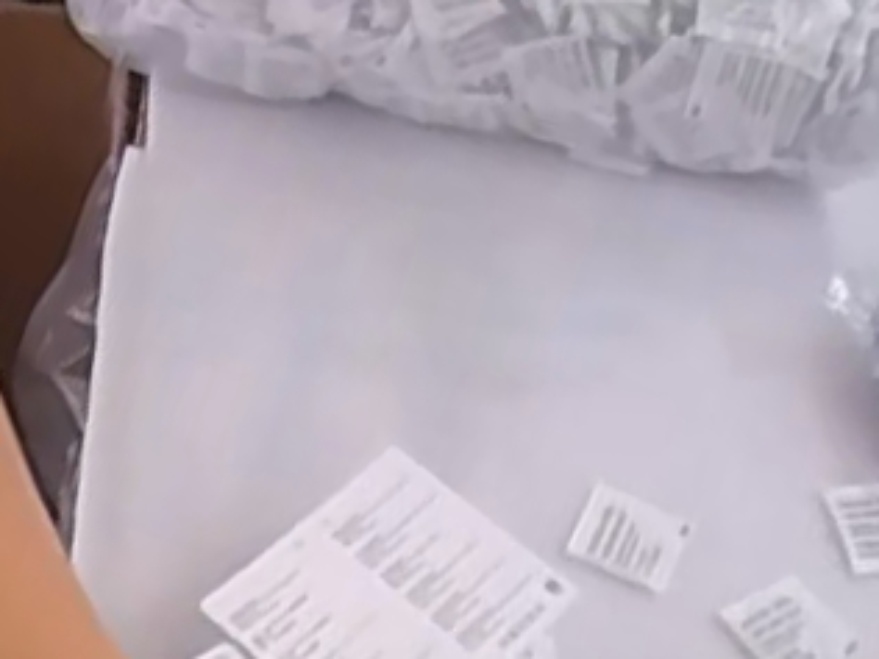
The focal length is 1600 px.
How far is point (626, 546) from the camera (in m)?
0.65
